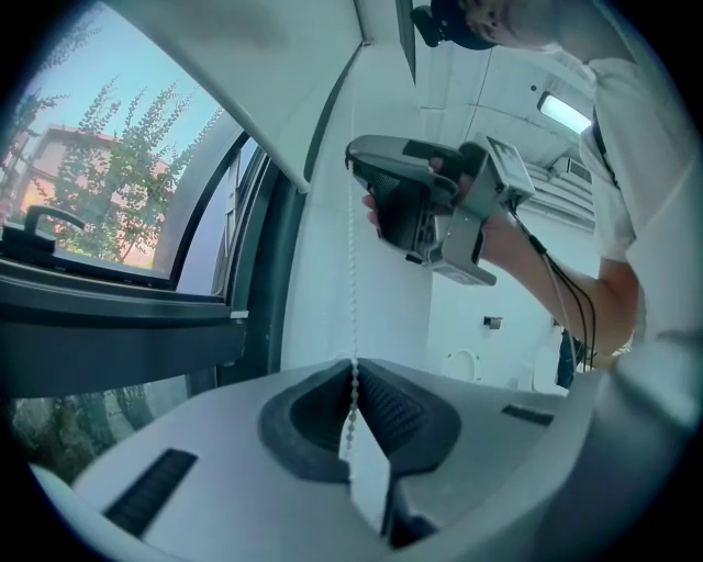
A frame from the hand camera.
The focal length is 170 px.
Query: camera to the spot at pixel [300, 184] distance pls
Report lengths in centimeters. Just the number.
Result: 26.1
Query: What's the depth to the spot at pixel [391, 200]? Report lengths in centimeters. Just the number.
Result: 16.0
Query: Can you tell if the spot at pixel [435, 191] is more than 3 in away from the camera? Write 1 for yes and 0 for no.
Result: 1
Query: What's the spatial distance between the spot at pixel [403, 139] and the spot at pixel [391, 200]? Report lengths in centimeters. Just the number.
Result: 6.0
